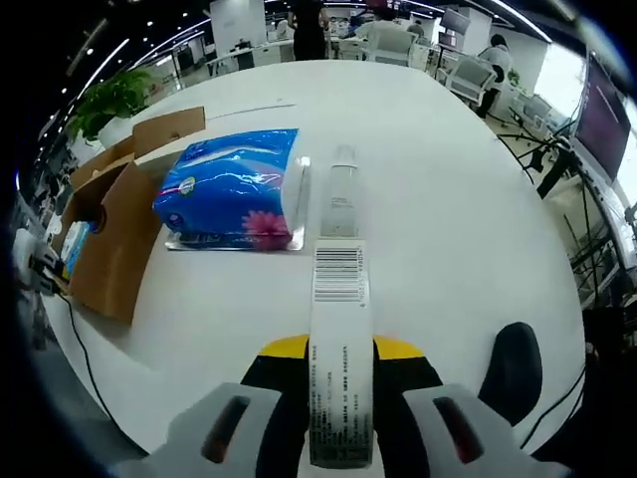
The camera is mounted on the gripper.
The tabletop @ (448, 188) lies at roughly 22 centimeters from the camera.
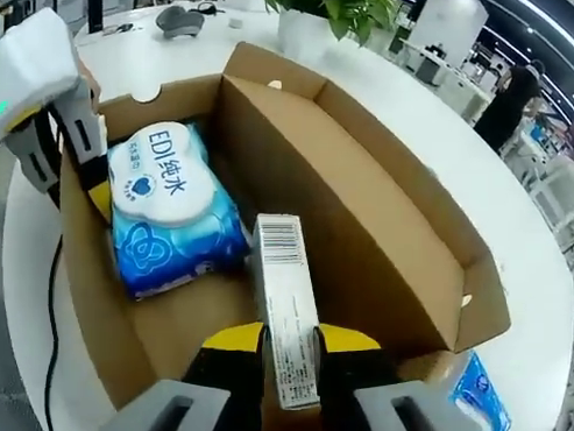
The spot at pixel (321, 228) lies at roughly 16 centimeters from the camera.
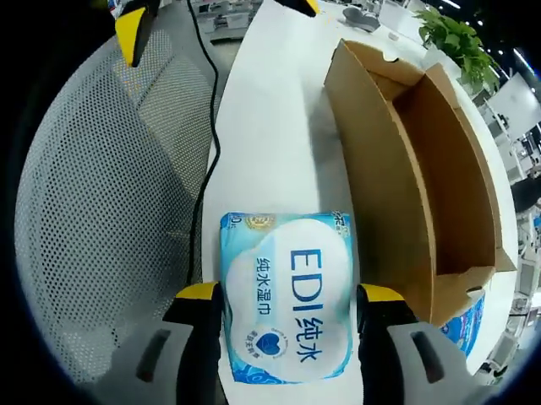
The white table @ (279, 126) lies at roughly 19 centimeters from the camera.
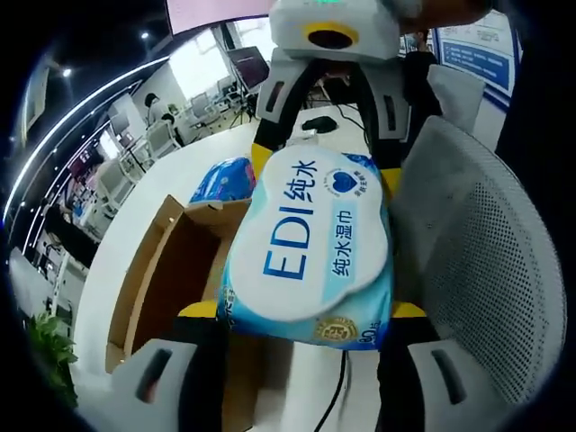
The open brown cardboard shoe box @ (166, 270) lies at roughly 22 centimeters from the camera.
